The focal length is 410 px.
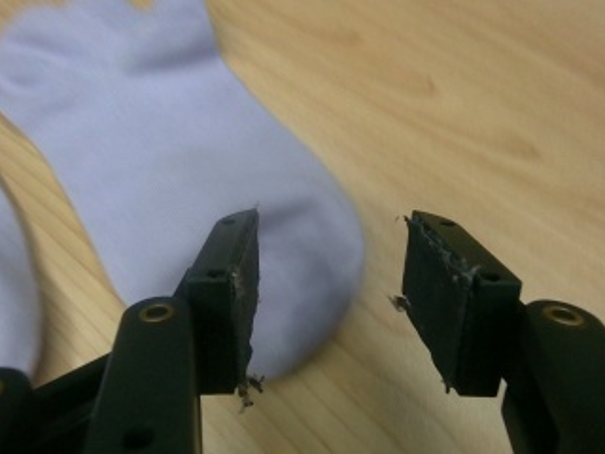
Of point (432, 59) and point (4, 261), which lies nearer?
point (4, 261)

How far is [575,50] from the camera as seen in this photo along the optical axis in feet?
0.63

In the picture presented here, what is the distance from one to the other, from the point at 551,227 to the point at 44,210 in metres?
0.19

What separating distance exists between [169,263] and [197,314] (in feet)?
0.25

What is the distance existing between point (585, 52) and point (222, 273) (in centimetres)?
20.8

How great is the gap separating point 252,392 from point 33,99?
14.6 cm

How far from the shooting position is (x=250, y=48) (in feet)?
0.60

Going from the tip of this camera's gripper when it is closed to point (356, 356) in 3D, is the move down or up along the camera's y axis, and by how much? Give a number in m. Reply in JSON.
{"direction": "down", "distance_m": 0.036}

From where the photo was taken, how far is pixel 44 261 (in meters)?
0.14

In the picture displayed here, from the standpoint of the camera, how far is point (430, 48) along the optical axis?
0.616 ft

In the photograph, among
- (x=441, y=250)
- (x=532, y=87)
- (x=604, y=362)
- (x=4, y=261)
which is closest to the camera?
(x=604, y=362)

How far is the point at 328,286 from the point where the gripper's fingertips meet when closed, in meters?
0.03

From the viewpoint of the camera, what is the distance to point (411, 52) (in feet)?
0.61

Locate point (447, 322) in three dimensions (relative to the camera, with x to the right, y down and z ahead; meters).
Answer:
(0.027, 0.018, 0.078)

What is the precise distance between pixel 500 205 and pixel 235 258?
120 millimetres

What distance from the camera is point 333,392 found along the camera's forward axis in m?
0.13

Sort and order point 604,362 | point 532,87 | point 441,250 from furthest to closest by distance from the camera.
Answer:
point 532,87 → point 441,250 → point 604,362

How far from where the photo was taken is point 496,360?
0.07 meters

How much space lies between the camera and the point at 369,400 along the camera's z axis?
130mm

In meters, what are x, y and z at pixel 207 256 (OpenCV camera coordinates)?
(-0.019, 0.006, 0.080)

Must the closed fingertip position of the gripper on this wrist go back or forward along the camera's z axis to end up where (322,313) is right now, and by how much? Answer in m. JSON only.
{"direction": "forward", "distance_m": 0.026}

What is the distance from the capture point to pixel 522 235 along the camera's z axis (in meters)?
0.15

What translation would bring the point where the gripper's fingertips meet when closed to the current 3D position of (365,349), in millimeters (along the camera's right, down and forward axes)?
(15, 34, 23)

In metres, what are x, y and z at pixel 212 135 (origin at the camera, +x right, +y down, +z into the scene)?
(-0.036, -0.037, 0.164)

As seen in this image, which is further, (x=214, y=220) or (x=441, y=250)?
(x=214, y=220)

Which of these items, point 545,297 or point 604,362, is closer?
point 604,362

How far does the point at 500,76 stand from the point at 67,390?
0.645 ft
